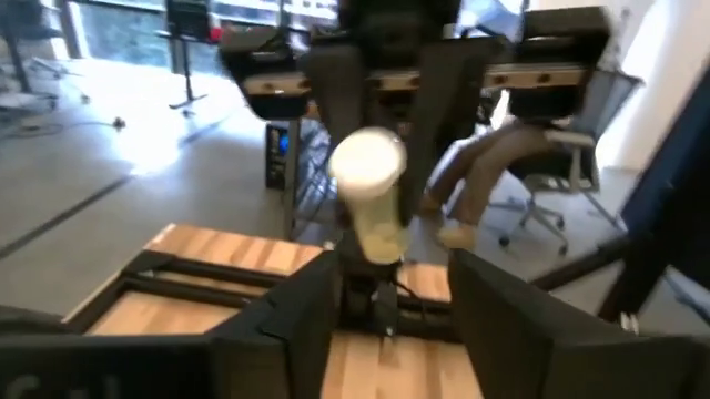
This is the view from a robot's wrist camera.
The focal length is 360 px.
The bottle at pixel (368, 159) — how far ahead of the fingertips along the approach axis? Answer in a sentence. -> The remaining forward travel before the fingers are even with the bottle at pixel (368, 159) is 31 mm.
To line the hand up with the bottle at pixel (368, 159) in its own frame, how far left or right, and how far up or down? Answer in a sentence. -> To center the bottle at pixel (368, 159) on the tool axis, the gripper moves 7 mm left and 26 mm up.
